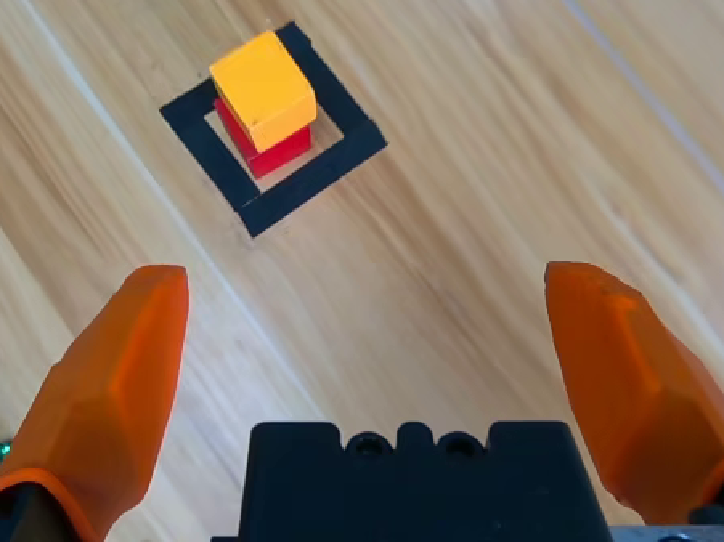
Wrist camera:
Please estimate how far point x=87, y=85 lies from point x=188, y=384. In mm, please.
Roughly 197mm.

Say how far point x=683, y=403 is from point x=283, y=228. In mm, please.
I get 301mm.

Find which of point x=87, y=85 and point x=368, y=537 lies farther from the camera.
Farther: point x=87, y=85

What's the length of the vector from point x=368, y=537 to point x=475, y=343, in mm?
That's roughly 316mm.

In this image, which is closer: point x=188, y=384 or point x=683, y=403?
Point x=683, y=403 is nearer.

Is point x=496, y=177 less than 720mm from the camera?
Yes

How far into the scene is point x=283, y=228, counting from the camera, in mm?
Looks like 381mm.

